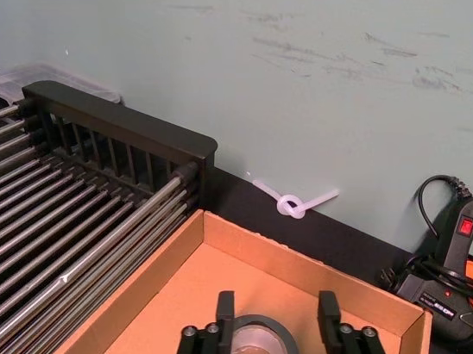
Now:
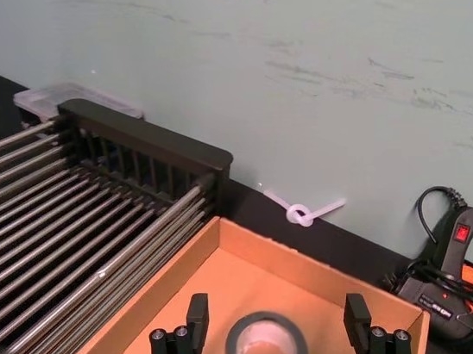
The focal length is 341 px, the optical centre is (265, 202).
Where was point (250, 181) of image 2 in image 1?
[238, 170]
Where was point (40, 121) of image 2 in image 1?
[8, 106]
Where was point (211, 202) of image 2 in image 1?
[194, 194]
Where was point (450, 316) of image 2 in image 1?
[453, 316]
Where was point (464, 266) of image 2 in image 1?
[468, 261]
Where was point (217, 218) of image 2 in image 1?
[200, 211]
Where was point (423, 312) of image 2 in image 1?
[425, 312]
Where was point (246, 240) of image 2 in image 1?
[233, 235]
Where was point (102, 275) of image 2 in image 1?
[66, 279]
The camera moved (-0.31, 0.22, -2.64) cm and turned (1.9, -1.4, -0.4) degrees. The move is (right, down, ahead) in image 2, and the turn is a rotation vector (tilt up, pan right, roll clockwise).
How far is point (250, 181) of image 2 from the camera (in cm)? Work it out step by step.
Same point in image 1: (238, 170)
Lens distortion: small
Corrected for the turn = (238, 170) rotated by (-1.9, 1.4, 0.4) degrees = (247, 181)
Shift in x = 247 - 250 = -3 px, too small to triangulate
Estimated depth ≈ 43.1 cm
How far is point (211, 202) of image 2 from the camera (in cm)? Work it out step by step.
Same point in image 1: (194, 194)
Lens distortion: small
Corrected for the turn = (194, 194) rotated by (-1.9, 1.4, 0.4) degrees = (203, 205)
Shift in x = 203 - 211 = -8 px, too small to triangulate
Estimated depth ≈ 33.0 cm
